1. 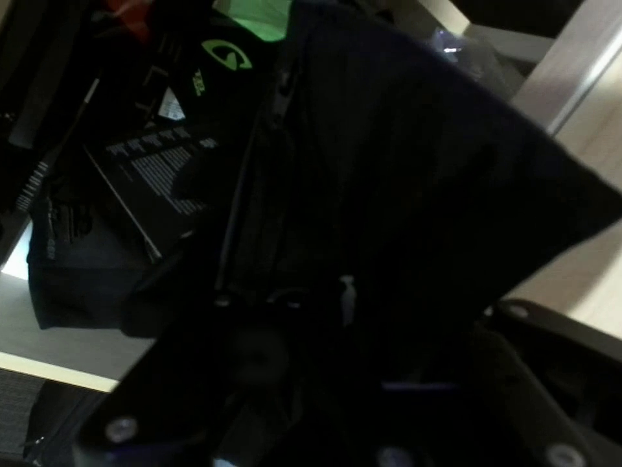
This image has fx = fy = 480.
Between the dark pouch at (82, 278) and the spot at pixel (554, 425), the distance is 0.327 meters.
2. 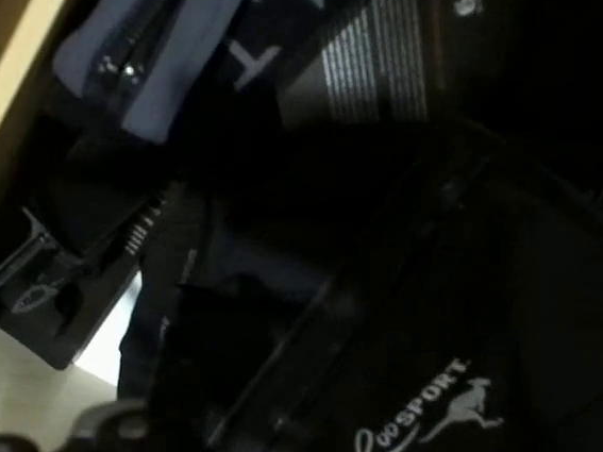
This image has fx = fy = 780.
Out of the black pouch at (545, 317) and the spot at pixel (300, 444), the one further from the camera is the spot at pixel (300, 444).
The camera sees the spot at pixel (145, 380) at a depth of 0.272 meters.
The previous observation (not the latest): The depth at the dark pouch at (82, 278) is 0.334 meters.
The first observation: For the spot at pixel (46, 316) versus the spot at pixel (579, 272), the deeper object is the spot at pixel (46, 316).
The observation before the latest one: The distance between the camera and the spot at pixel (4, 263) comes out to 0.331 meters.
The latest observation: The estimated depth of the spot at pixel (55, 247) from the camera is 0.251 meters.
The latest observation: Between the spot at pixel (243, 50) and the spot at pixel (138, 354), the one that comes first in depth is the spot at pixel (243, 50).
